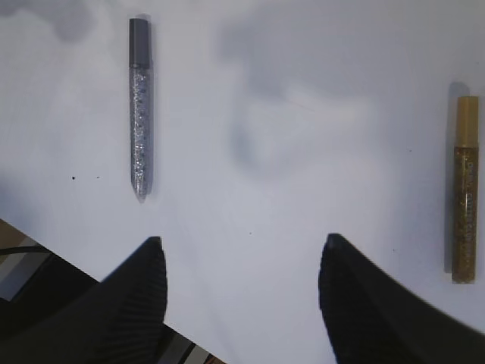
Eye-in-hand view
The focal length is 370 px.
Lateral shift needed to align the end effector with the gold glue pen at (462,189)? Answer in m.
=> right 0.15
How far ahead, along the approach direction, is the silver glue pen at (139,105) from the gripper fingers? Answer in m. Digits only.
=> 0.16
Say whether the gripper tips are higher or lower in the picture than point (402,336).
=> higher
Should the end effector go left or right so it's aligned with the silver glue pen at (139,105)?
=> left
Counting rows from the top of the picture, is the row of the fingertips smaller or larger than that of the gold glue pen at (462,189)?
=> larger
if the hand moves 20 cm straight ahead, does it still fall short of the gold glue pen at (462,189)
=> no
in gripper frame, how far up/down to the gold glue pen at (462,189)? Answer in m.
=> down 0.04
